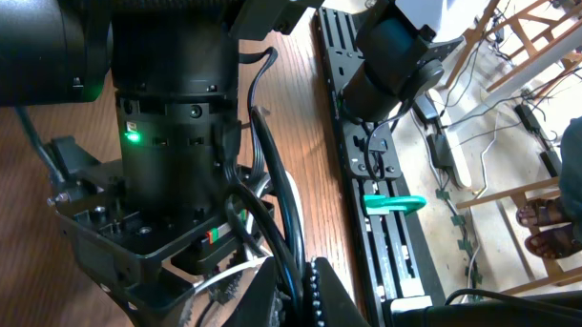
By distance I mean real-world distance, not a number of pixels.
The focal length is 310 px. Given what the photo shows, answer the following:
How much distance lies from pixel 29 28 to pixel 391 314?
317 millimetres

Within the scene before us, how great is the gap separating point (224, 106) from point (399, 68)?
204mm

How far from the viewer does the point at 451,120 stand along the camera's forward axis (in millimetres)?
1984

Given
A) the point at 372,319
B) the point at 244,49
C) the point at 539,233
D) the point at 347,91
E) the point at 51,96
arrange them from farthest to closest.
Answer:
the point at 539,233, the point at 244,49, the point at 347,91, the point at 372,319, the point at 51,96

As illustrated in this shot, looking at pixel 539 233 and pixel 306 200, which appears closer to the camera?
pixel 306 200

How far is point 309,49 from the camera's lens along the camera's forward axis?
0.47 meters

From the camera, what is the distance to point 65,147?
0.18 meters

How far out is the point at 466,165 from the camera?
1752 mm

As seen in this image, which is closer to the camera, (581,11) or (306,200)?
(306,200)

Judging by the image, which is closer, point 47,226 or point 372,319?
point 47,226

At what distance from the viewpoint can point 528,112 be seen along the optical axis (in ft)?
7.69

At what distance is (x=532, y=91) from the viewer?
2.50m

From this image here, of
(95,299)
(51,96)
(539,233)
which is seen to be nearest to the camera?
(51,96)

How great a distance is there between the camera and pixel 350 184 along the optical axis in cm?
35.6

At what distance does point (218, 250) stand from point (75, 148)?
115 mm

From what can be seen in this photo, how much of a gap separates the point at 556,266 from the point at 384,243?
1.34 metres

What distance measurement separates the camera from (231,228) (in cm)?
16.3

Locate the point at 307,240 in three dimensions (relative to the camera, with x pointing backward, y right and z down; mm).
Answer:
(-322, 18, 80)

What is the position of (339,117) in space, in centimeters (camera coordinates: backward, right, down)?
(-38.6, 6.0, -5.7)

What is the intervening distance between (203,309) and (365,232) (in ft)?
0.57

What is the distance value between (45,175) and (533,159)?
263.6 cm

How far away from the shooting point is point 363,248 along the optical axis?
1.055 feet

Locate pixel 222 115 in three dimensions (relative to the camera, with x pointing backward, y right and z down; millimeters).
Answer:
(-143, -31, -22)
